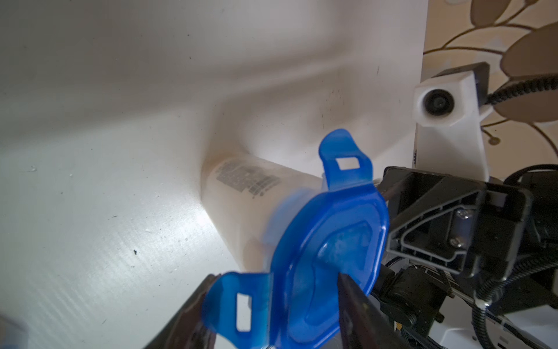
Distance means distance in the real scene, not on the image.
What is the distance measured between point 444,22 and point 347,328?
23.13 inches

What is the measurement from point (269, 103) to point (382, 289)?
392 millimetres

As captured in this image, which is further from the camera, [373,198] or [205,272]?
[205,272]

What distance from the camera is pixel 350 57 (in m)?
0.271

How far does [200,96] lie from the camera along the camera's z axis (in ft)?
0.562

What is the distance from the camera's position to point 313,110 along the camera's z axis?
0.832 feet

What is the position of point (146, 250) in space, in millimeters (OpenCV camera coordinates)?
(-119, 65, 175)

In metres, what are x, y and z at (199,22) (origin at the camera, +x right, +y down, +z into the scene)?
(-0.064, -0.116, 0.158)

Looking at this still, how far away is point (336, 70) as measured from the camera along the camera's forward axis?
0.261 meters

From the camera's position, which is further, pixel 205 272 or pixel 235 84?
pixel 205 272

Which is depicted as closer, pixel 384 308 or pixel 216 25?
pixel 216 25

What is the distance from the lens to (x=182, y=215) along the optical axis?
187mm

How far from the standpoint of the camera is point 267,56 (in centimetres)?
19.8

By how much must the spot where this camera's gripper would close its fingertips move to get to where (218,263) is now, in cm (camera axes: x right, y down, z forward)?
(-6.8, 4.7, 12.8)

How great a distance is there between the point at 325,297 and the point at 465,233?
0.127 m

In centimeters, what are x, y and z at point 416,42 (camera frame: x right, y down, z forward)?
(26.4, -23.3, 36.9)

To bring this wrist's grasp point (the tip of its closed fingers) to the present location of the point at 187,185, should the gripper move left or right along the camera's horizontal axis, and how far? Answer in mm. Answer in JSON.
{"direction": "left", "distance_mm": 85}

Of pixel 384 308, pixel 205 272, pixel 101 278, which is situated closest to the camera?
pixel 101 278

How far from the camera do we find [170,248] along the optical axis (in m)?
0.188

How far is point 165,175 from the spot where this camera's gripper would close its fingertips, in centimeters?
13.3

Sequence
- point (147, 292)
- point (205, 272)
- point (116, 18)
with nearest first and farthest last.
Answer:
point (116, 18) < point (147, 292) < point (205, 272)

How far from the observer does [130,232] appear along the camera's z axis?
0.541 feet

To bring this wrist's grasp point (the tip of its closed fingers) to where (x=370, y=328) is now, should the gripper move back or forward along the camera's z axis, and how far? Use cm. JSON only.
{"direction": "back", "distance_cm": 3.4}

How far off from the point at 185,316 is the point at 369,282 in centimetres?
9.8

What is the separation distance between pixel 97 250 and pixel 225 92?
16.2 centimetres

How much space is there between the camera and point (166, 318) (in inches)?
7.95

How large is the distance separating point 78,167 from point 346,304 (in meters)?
0.186
